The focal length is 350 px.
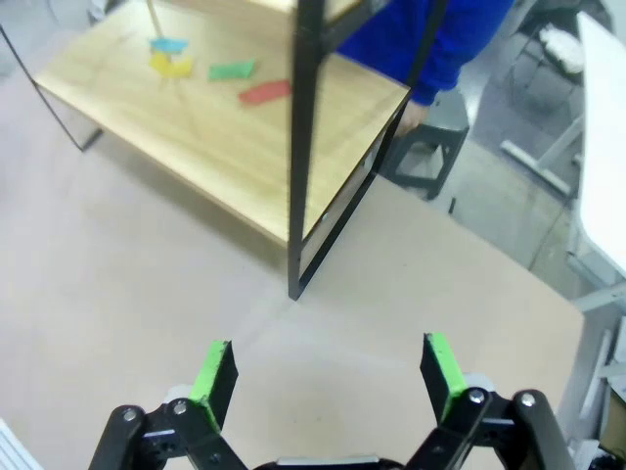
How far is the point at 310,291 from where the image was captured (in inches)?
16.06

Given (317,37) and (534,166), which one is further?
(534,166)

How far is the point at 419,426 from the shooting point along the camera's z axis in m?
0.361

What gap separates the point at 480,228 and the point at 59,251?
1465 mm

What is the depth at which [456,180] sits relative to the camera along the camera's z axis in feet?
4.819

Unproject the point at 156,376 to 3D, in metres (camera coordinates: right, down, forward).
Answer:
(-0.182, 0.152, 0.358)

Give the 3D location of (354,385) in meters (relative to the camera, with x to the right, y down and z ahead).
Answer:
(0.046, 0.159, 0.375)

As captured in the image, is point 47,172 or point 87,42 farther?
point 47,172

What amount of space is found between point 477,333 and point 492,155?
1430 millimetres

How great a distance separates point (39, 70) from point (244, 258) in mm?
639

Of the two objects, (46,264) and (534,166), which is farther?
(534,166)

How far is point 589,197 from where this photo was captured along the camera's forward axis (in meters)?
0.500

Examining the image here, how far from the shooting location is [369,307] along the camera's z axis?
40.6 cm

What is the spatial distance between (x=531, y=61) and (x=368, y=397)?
2527 mm

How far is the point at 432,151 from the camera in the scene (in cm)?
152.4

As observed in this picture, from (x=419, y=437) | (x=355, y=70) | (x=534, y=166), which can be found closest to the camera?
(x=355, y=70)

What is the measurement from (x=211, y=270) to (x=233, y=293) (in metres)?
0.038

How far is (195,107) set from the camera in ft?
0.952

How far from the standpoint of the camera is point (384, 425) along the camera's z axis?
0.360 meters

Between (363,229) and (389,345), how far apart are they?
14.7cm

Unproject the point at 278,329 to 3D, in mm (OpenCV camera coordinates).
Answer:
(-40, 97, 390)

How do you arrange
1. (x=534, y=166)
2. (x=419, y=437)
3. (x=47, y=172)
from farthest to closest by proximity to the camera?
1. (x=534, y=166)
2. (x=47, y=172)
3. (x=419, y=437)

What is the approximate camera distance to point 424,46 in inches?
10.47
